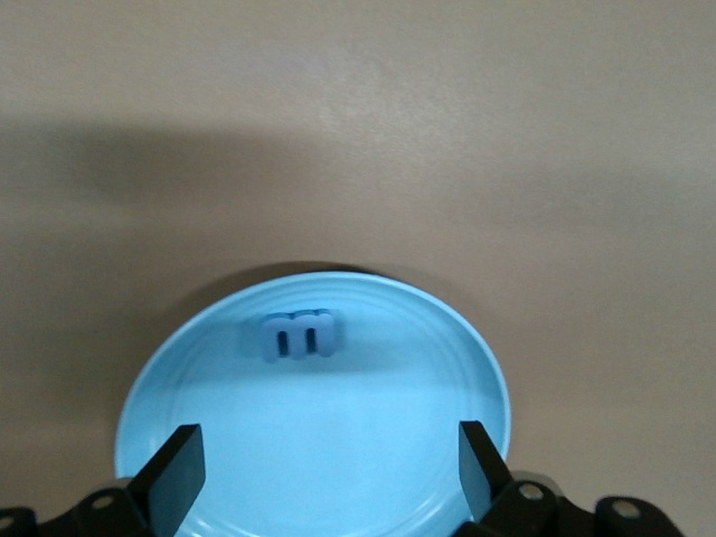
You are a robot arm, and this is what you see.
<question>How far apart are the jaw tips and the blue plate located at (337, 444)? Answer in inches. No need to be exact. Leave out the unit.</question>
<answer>3</answer>
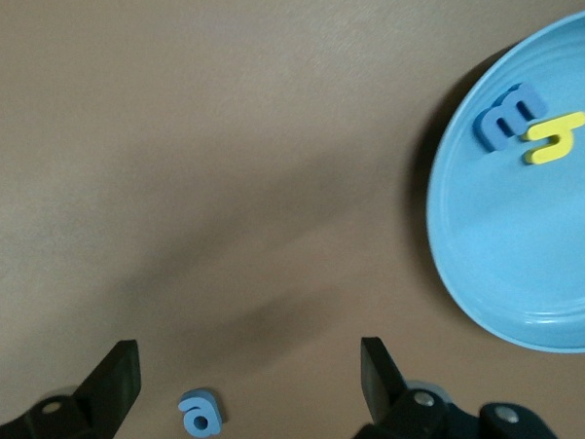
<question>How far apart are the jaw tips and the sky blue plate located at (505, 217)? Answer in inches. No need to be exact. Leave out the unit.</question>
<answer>7</answer>
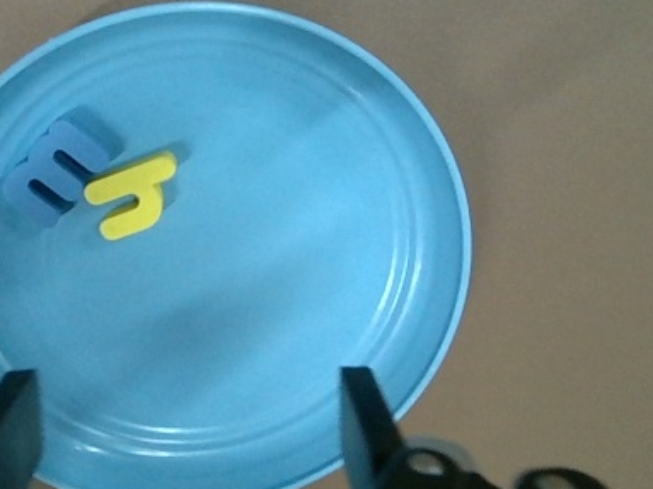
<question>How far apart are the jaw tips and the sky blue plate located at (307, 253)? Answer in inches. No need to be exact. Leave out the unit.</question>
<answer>4</answer>
